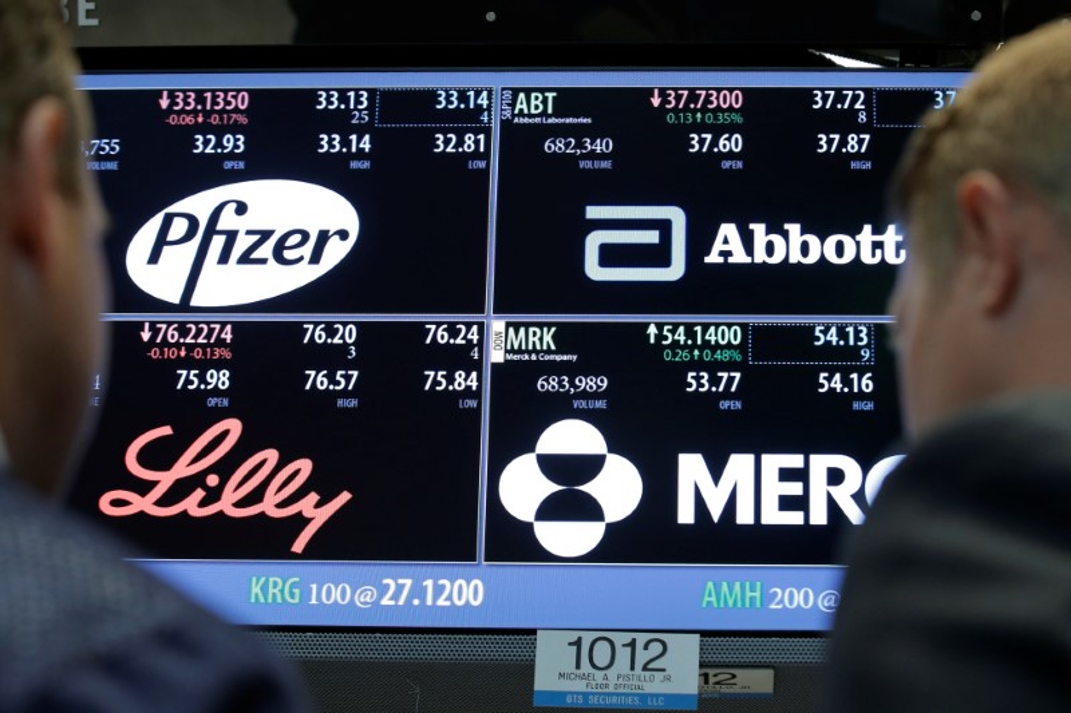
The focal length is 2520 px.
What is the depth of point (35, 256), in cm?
81.5
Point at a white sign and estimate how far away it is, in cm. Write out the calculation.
Position in the image: (616, 670)
Opposite edges: (536, 668), (695, 672)
Size in the image = sqrt((695 - 536)^2 + (672 - 668)^2) = 159 px
True size: about 8.8 cm
Depth = focal length * true size / size in the image = 2520 * 8.8 / 159 = 139.5 cm
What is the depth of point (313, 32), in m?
1.494
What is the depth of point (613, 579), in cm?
139.7
